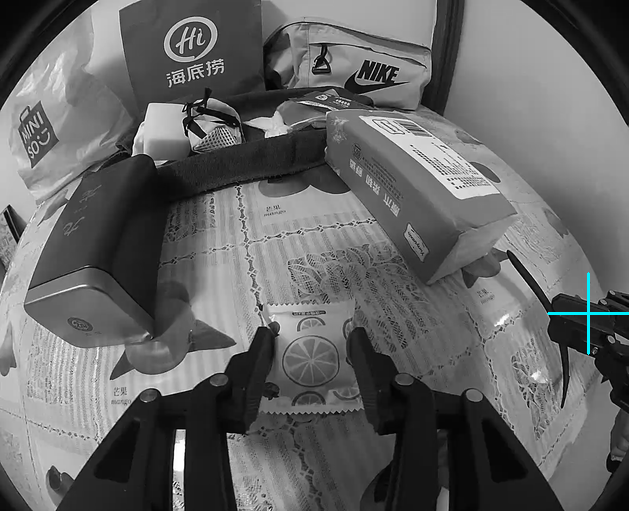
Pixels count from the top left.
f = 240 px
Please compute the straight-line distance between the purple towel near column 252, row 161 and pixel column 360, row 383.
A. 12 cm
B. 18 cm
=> B
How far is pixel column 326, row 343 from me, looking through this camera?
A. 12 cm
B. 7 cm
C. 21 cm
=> A
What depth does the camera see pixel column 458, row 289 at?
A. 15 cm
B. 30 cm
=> A
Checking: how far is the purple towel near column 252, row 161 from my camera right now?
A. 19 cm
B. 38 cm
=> A
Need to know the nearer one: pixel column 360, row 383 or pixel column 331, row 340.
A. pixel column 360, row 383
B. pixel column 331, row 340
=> A
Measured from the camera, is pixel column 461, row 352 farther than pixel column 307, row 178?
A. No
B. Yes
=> A
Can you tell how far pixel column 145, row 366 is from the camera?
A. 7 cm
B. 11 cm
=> B
